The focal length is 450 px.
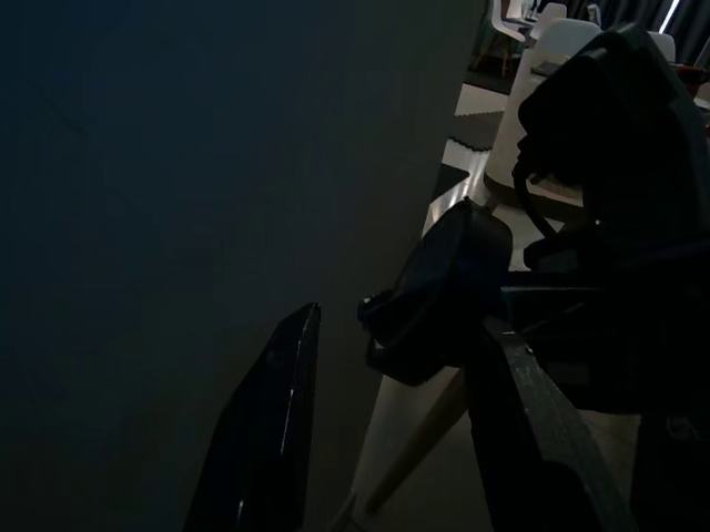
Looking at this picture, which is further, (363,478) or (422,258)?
(363,478)

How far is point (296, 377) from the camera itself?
0.079m

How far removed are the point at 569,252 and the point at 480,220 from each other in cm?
4.0

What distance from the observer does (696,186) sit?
13.8 centimetres

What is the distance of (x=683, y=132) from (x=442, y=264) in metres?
0.106

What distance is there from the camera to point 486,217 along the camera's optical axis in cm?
12.5

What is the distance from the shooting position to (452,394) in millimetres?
676

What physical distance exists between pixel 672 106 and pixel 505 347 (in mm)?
123

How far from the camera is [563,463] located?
0.065 m

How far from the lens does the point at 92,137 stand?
15.4 centimetres

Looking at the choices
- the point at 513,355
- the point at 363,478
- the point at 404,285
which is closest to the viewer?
the point at 513,355

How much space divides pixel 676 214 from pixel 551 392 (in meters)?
0.099

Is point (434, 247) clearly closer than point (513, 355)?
No

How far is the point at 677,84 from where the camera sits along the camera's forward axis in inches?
5.88

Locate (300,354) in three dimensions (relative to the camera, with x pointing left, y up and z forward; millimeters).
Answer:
(10, -16, 85)

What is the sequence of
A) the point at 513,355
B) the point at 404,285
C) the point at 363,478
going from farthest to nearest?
the point at 363,478 → the point at 404,285 → the point at 513,355

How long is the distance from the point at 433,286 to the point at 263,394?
0.055 m

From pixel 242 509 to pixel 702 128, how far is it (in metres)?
0.174

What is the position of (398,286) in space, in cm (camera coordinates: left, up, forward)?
(-1.3, -0.5, 13.4)

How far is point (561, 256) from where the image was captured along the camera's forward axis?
0.471 ft

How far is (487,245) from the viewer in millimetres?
118

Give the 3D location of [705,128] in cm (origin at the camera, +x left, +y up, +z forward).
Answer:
(-11.2, 4.5, 14.0)
